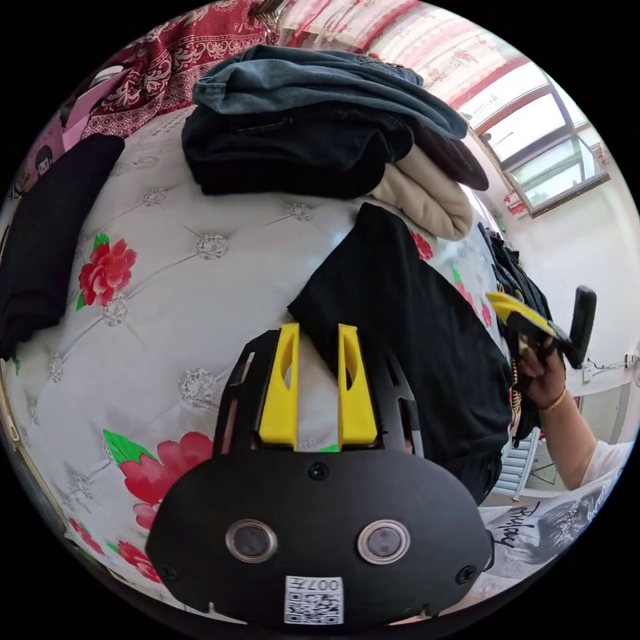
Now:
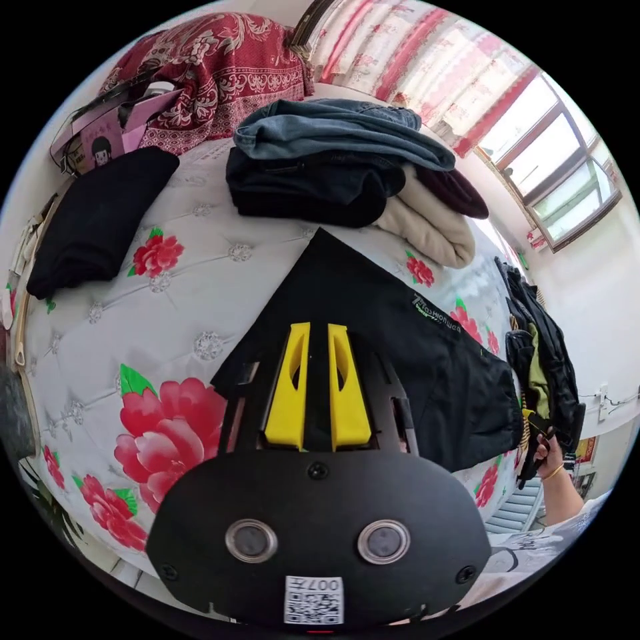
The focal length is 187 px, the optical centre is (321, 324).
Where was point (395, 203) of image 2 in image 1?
[392, 170]
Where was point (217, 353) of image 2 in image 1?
[211, 395]
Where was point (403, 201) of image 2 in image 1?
[400, 168]
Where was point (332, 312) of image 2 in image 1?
[341, 310]
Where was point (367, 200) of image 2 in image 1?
[367, 166]
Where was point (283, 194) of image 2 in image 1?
[263, 161]
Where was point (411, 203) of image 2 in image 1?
[408, 170]
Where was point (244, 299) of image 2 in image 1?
[230, 313]
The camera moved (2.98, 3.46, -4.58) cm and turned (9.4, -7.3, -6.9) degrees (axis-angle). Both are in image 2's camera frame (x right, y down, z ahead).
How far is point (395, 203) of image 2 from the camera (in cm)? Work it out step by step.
Match in image 1: (392, 170)
Lens distortion: too large to triangulate
Depth by eye ≈ 28.7 cm
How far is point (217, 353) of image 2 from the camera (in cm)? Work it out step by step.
Match in image 1: (211, 395)
Lens distortion: too large to triangulate
Depth by eye ≈ 16.5 cm
